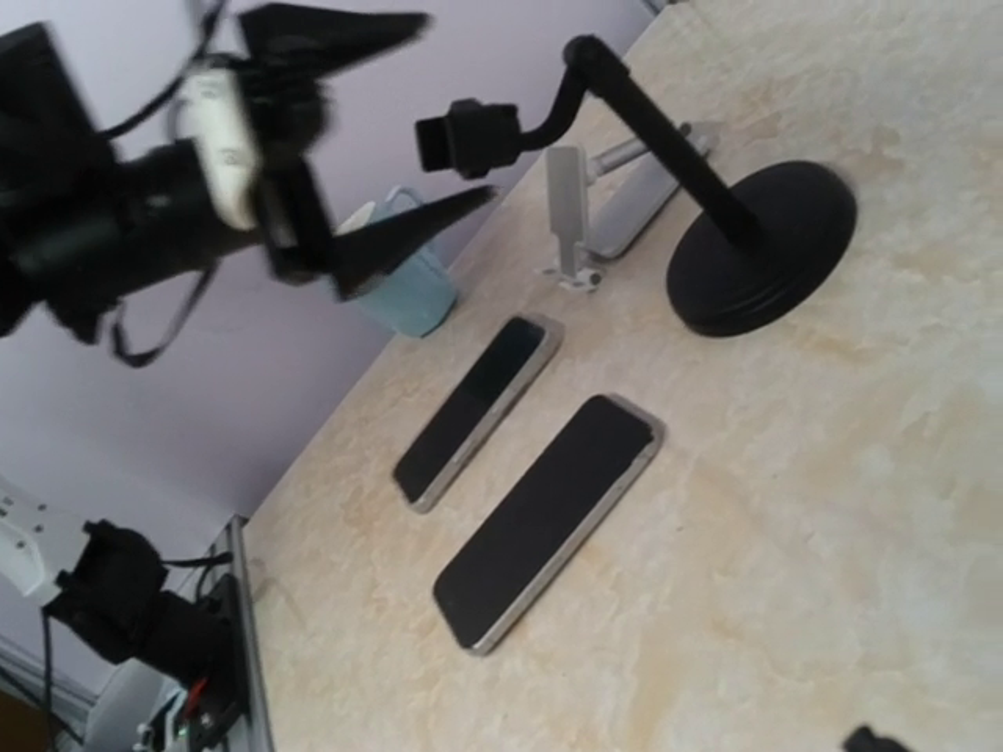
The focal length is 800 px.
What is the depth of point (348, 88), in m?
0.759
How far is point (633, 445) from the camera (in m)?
0.386
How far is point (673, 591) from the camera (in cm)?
32.1
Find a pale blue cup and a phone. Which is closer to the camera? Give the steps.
Pale blue cup: at (412, 298), depth ≈ 68.3 cm
Phone: at (517, 552), depth ≈ 40.0 cm
Comparison: 40.0 < 68.3
Closer: phone
